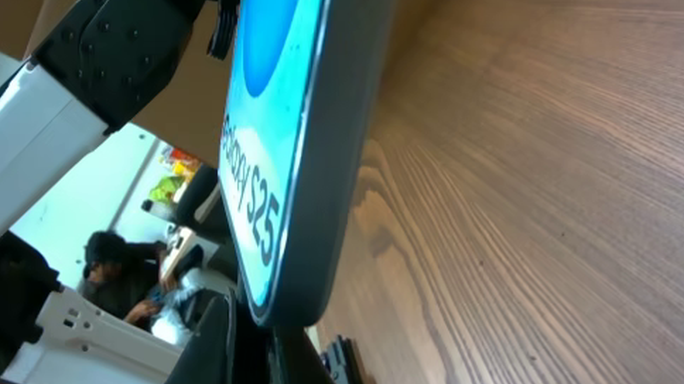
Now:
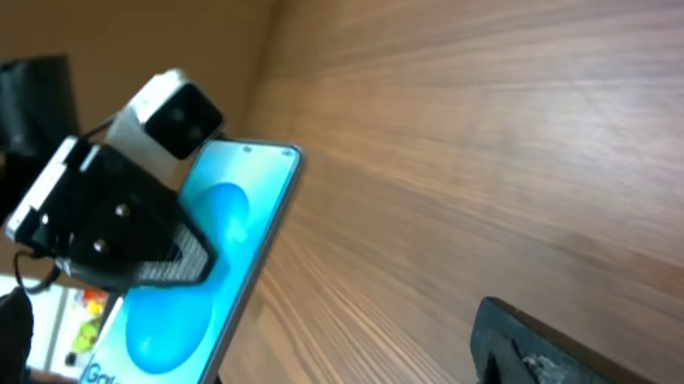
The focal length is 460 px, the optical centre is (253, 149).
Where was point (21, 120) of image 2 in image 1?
moved
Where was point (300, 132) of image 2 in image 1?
[510, 67]
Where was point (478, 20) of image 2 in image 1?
out of view
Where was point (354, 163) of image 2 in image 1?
[601, 132]
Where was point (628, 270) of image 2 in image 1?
out of view
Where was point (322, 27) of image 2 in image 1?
out of view
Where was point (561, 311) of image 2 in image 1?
out of view
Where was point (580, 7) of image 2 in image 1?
out of view
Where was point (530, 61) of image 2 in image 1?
out of view
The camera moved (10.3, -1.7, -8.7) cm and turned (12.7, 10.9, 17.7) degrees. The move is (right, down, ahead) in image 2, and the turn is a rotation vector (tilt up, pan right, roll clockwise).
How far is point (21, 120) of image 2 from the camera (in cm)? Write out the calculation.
In image 1: it moved, so can't triangulate
Depth by eye ≈ 28.2 cm
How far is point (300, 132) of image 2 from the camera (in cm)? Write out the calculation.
In image 1: (510, 67)
Lens distortion: small
Corrected for the turn = (510, 67) rotated by (-12.7, -10.9, -17.7) degrees = (383, 117)
Shift in x = 383 − 300 = 83 px
Pixels from centre = 383 − 253 = 130 px
Depth = (focal length × move right − pixels from centre × move ahead) / shift = (460 × 10.3 − 130 × (-8.7)) / 83 = (4738 − (-1131)) / 83 = 5869 / 83 = 70.7 cm
